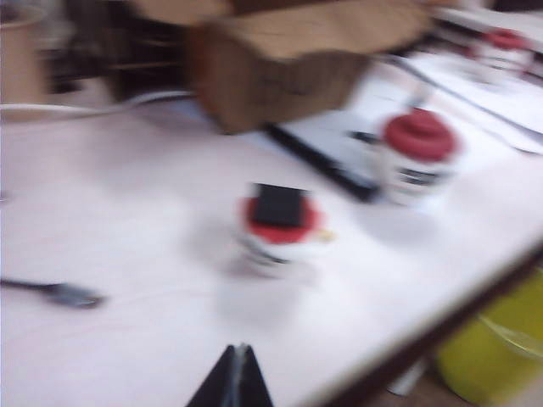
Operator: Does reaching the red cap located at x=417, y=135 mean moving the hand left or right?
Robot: With respect to the fingers, the red cap located at x=417, y=135 is located on the right.
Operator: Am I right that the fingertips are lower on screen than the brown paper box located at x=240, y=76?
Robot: Yes.
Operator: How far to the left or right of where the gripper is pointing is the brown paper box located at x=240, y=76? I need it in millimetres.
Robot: The left-right offset of the brown paper box located at x=240, y=76 with respect to the end effector is 29 mm to the left.
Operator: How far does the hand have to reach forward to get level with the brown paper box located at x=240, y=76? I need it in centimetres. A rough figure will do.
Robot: Projected onto the approach axis, the distance from the fingertips to the brown paper box located at x=240, y=76 comes to 30 cm.
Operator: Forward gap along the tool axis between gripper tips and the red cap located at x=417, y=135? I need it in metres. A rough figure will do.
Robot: The fingertips would draw level with the red cap located at x=417, y=135 after a forward move of 0.21 m.
